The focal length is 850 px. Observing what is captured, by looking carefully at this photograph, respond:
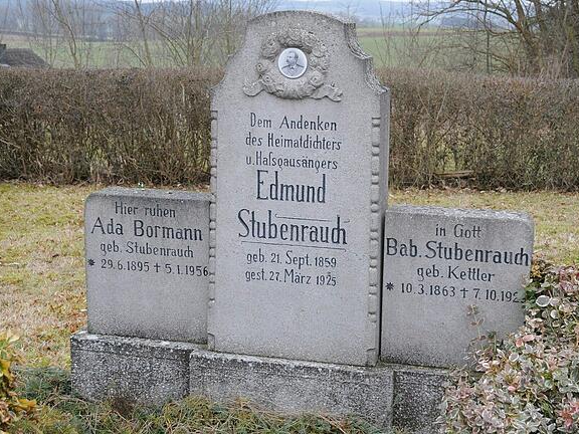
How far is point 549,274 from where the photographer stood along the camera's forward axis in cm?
420

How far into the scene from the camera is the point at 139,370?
4.79 m

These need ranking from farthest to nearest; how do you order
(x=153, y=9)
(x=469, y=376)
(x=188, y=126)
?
(x=153, y=9)
(x=188, y=126)
(x=469, y=376)

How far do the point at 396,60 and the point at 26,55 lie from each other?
7.93 m

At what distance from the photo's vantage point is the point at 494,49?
17.2 meters

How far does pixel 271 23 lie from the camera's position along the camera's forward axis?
428 cm

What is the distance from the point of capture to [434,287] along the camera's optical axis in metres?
4.40

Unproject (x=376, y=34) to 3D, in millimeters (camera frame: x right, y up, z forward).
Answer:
(1828, 3836, 17761)

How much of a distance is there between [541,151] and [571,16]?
6151 mm

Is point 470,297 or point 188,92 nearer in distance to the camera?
point 470,297

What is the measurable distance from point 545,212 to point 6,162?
7544 millimetres

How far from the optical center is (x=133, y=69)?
12.0m

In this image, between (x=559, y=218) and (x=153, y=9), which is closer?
(x=559, y=218)

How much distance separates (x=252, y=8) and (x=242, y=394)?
12480 millimetres

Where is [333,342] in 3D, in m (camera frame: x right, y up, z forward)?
(0.23, -0.66, 4.47)

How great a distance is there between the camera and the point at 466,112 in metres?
11.5

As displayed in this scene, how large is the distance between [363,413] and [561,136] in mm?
7913

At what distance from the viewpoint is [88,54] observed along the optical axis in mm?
16704

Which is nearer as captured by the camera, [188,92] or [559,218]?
[559,218]

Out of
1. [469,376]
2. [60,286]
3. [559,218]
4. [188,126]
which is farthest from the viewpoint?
[188,126]

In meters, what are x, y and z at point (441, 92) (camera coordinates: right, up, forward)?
(2.06, 1.68, 11.44)

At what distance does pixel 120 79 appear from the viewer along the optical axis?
1172 cm

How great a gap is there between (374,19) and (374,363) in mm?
14864
